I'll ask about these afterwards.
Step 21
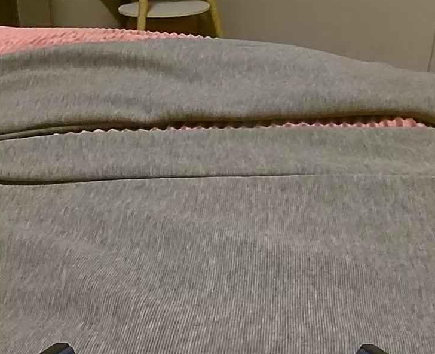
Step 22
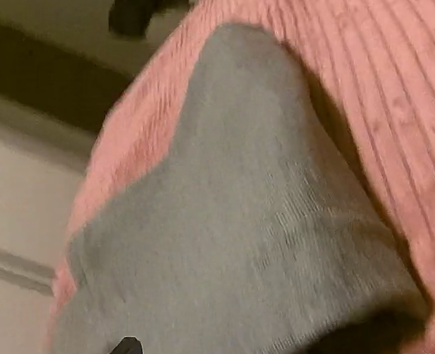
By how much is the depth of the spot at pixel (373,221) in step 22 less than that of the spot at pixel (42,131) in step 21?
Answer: 18.9 centimeters
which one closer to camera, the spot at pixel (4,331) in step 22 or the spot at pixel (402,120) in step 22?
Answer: The spot at pixel (402,120) in step 22
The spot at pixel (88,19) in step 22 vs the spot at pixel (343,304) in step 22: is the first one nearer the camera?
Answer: No
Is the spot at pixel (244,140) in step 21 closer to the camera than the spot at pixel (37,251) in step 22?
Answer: Yes
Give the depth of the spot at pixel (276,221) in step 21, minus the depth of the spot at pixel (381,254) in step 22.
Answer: 10.6 centimeters
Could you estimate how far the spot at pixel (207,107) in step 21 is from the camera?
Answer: 34.8 centimeters
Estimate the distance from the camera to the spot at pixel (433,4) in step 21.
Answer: 153.0 centimeters
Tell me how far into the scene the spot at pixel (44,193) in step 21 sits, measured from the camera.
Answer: 27.3 centimeters
